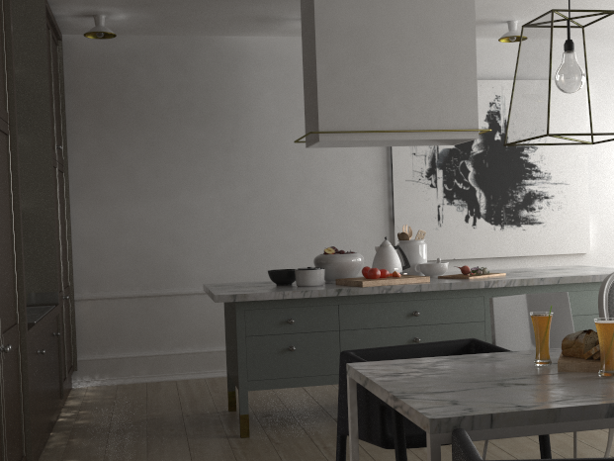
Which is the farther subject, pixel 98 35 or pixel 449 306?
pixel 98 35

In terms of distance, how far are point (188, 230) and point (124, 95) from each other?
1.02 metres

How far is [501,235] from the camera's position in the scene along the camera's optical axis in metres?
6.50

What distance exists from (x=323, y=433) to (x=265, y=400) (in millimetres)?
967

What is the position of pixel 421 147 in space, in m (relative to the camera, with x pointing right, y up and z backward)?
(0.84, 0.60, -6.38)

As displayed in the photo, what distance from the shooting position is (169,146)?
20.0ft

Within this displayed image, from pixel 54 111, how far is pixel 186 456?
248 centimetres

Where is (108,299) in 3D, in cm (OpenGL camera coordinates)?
(-135, -47, -603)

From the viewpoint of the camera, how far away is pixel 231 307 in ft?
14.8

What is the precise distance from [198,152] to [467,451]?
15.2ft

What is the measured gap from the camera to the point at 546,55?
8.14 feet

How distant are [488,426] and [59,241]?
12.8ft

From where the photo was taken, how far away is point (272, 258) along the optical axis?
20.4 feet

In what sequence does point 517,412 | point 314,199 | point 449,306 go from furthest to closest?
point 314,199 → point 449,306 → point 517,412

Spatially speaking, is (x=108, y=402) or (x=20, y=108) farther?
(x=108, y=402)

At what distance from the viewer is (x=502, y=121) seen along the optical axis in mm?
6496

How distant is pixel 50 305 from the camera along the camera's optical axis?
4915 millimetres

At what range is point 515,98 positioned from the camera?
267 cm

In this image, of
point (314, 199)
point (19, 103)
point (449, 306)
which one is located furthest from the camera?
point (314, 199)

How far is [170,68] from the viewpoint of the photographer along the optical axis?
20.0 ft

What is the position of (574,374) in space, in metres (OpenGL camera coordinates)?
(0.78, -0.42, -2.51)

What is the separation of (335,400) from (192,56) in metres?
2.59
